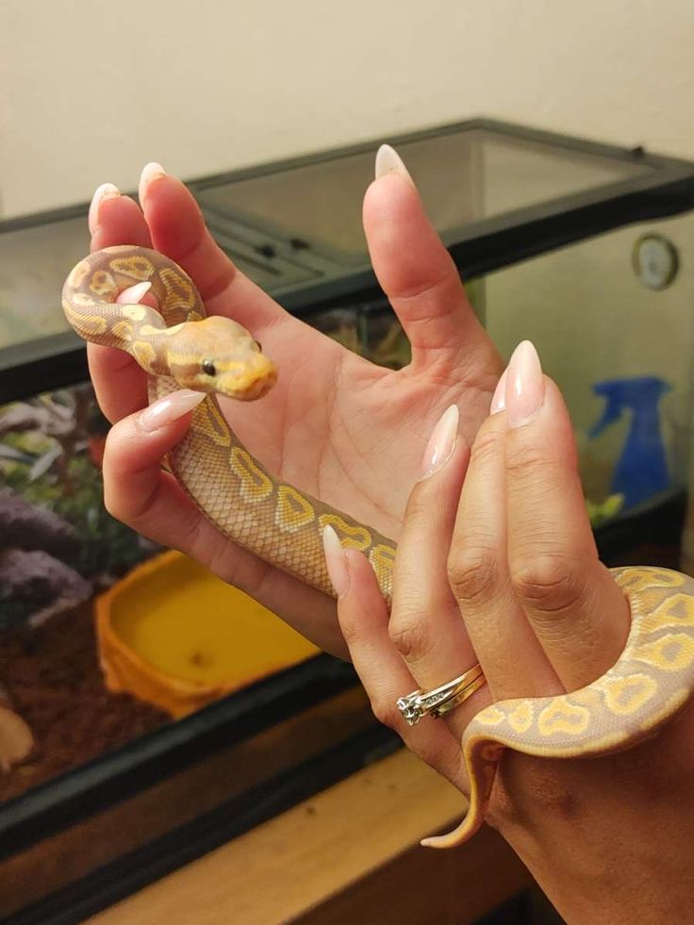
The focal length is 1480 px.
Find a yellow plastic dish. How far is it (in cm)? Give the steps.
Position in the image: (188, 636)
Edge pixels: (97, 623), (314, 653)
Span in the image = sqrt((314 - 97)^2 + (653 - 623)^2) = 219 px
True span ≈ 18.0 cm
Depth = focal length * true span / span in the image = 1480 * 18.0 / 219 = 121.6 cm
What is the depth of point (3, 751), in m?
1.090
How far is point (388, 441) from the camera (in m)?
0.936
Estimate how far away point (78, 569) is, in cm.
112.7
